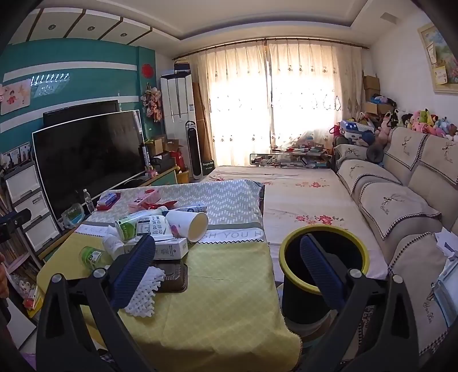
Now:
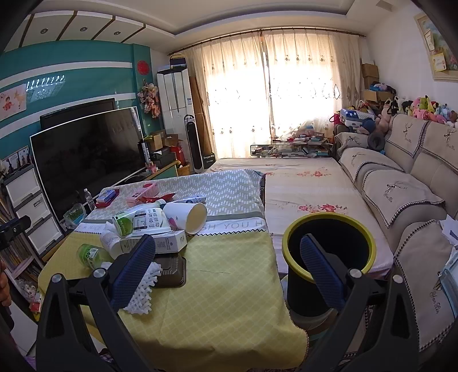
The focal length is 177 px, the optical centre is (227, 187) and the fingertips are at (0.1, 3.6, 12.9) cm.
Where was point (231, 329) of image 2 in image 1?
[231, 332]
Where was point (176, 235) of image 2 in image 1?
[179, 243]
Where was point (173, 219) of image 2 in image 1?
[175, 226]
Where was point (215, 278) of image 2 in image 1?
[216, 284]
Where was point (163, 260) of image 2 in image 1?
[166, 266]
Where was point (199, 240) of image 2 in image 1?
[201, 248]
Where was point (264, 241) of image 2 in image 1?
[262, 250]
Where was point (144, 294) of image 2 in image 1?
[147, 297]
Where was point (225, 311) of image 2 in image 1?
[226, 315]
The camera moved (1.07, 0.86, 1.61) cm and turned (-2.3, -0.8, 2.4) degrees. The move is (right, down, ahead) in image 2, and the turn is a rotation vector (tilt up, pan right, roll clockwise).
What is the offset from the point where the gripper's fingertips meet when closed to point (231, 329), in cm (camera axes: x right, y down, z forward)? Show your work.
Match in image 1: (231, 332)
Lens distortion: too large to triangulate
Depth ≈ 17.4 cm
Right of the camera ≈ 0.5 cm
Down from the camera ≈ 18.5 cm
From the fingertips = (right, down, depth) - fingertips = (0.5, 18.5, 17.4) - (0.1, 3.6, 12.9) = (0.4, 14.9, 4.5) cm
Is that point where the fingertips would close? no
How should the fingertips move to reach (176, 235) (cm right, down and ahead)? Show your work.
Match in image 1: (179, 243)
Lens distortion: small
With the camera's turn undone = (179, 243) rotated by (2.3, 0.8, -2.4) degrees = (184, 237)
Disparity in x = 184 - 176 = 8 px, too small to triangulate
Depth ≈ 28.3 cm
Right of the camera ≈ -8.6 cm
Down from the camera ≈ 8.2 cm
From the fingertips = (right, down, depth) - fingertips = (-8.6, 8.2, 28.3) - (0.1, 3.6, 12.9) = (-8.7, 4.6, 15.4) cm
Is that point where the fingertips would close? no
